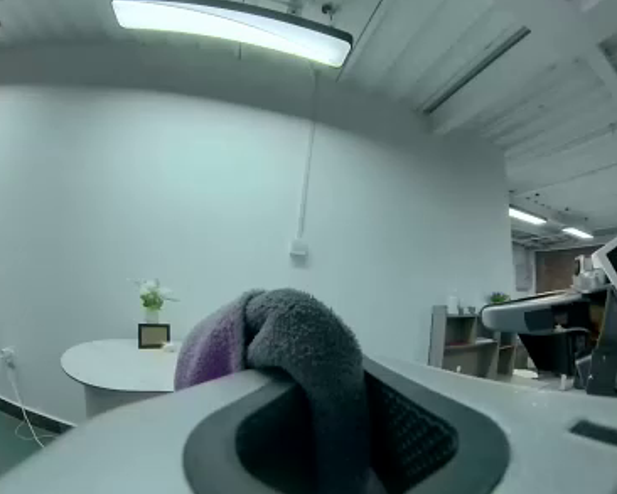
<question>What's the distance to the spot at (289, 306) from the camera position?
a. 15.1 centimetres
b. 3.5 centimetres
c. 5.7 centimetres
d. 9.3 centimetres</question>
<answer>d</answer>
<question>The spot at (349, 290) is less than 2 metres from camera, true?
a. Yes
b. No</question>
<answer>a</answer>
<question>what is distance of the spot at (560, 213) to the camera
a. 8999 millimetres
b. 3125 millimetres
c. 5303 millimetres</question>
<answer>b</answer>
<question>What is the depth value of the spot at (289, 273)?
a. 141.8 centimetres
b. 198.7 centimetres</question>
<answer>a</answer>
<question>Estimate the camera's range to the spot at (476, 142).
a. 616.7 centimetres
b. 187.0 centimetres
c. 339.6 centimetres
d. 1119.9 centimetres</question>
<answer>b</answer>
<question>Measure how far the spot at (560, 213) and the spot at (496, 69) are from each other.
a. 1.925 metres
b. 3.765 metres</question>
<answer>b</answer>
